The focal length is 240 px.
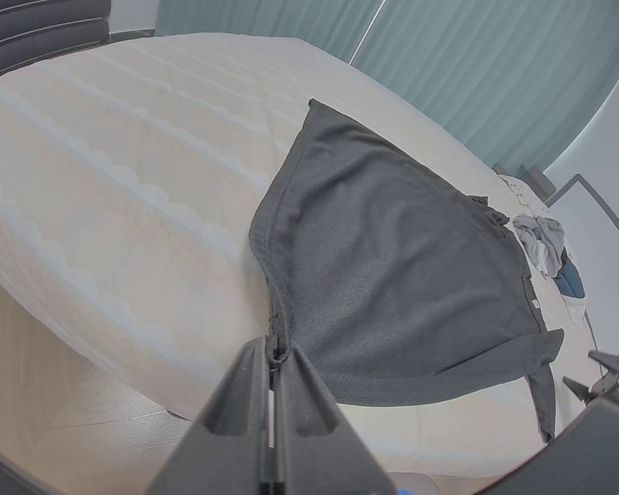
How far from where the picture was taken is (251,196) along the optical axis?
7.39 inches

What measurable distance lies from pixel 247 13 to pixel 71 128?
6.261 ft

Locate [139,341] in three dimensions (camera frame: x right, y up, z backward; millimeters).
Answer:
(-93, -56, -109)

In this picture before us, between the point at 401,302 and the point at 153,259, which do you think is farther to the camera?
the point at 401,302

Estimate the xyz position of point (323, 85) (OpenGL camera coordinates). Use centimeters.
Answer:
(4.8, 40.5, -51.8)

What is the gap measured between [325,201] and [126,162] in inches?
6.96

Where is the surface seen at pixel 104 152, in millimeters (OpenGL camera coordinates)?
(-160, 73, -134)

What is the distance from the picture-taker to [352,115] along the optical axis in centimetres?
45.5

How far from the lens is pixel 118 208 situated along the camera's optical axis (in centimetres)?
12.4

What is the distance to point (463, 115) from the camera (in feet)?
4.52

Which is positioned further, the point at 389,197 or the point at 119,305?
the point at 389,197

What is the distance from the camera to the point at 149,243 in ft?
0.41

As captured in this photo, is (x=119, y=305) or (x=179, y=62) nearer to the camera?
(x=119, y=305)

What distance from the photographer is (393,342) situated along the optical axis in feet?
0.56

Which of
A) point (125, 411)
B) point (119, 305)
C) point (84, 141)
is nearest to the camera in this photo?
point (119, 305)

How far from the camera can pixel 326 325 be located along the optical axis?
0.15m

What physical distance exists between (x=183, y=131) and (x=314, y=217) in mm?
151

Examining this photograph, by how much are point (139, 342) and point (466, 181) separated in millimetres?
814

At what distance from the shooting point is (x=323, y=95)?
452 millimetres

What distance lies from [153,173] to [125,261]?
3.03 inches

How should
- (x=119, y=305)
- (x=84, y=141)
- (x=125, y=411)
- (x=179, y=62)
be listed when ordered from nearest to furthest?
(x=119, y=305), (x=84, y=141), (x=179, y=62), (x=125, y=411)

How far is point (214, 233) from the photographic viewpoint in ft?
0.50

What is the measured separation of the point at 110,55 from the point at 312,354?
456 millimetres
